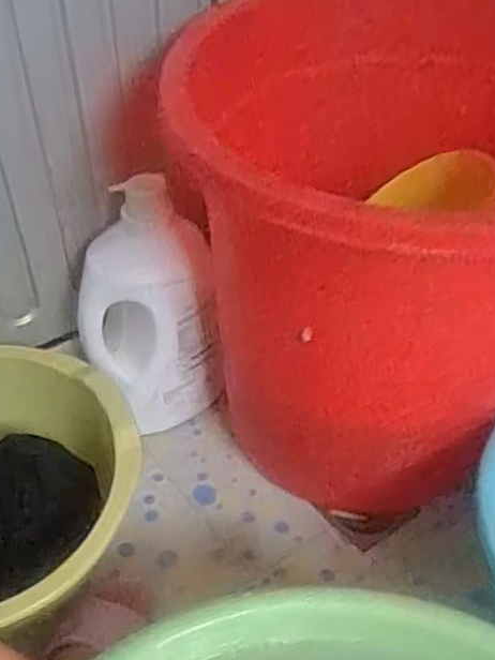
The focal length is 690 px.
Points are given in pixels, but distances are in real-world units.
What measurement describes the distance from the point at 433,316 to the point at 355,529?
294 millimetres

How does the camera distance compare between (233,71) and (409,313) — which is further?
(409,313)

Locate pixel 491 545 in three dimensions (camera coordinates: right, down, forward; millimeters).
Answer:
(214, 194, 612)

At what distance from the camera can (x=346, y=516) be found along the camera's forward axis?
2.885ft

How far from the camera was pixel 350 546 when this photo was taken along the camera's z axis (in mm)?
839

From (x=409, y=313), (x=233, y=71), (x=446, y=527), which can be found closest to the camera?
(x=233, y=71)

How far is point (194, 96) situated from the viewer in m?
0.774

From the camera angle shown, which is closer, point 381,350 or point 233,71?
point 233,71

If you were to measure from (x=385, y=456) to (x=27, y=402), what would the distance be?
50.9 cm

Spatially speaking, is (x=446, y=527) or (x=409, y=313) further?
(x=409, y=313)

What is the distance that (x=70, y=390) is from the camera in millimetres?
834

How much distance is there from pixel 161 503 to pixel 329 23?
560 millimetres

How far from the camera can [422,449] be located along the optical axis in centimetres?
99.4

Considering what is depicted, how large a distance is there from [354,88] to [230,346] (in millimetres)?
318

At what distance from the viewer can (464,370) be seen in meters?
0.968

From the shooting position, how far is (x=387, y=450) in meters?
0.999

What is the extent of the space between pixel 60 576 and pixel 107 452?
266 mm

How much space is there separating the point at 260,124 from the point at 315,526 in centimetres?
46.8

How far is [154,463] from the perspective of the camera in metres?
0.922

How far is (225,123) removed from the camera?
787 mm

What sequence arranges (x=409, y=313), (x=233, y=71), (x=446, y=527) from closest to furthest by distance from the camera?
(x=233, y=71), (x=446, y=527), (x=409, y=313)

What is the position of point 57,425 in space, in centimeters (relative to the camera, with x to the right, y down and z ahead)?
(-24.5, 12.5, 86.2)

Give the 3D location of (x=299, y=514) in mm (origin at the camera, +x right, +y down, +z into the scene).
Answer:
(68, 241, 872)
